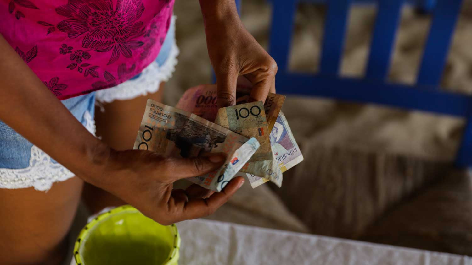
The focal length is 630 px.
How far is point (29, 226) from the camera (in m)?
0.77
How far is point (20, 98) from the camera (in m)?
0.59
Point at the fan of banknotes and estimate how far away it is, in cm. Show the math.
Pixel: (224, 134)
Edge pixels: (141, 121), (300, 151)
Apparent size = √((300 − 141)² + (151 − 121)²) = 162 px
True size ≈ 18.5 cm
Distance from the camera = focal length × true size ÷ apparent size = 630 × 18.5 ÷ 162 = 71.9 cm
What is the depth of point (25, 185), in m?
0.73
